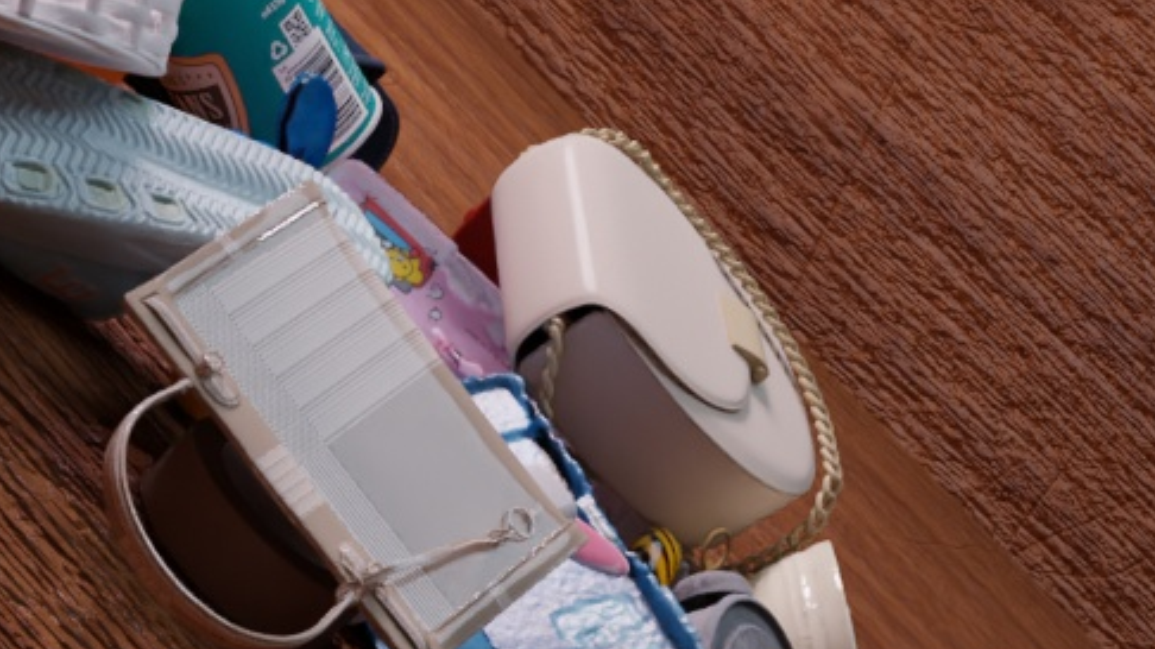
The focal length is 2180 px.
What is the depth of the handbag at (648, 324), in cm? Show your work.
Edge pixels: (520, 153), (787, 557)
Actual size across the view ≈ 25.9 cm
Apparent size = √((787 − 520)² + (557 − 153)²) = 484 px
Depth = focal length × actual size ÷ apparent size = 2180 × 25.9 ÷ 484 = 116.7 cm
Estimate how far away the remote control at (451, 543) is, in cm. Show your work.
Edge pixels: (323, 541), (580, 541)
Actual size across the view ≈ 10.6 cm
Apparent size = 580 − 323 = 257 px
Depth = focal length × actual size ÷ apparent size = 2180 × 10.6 ÷ 257 = 89.9 cm
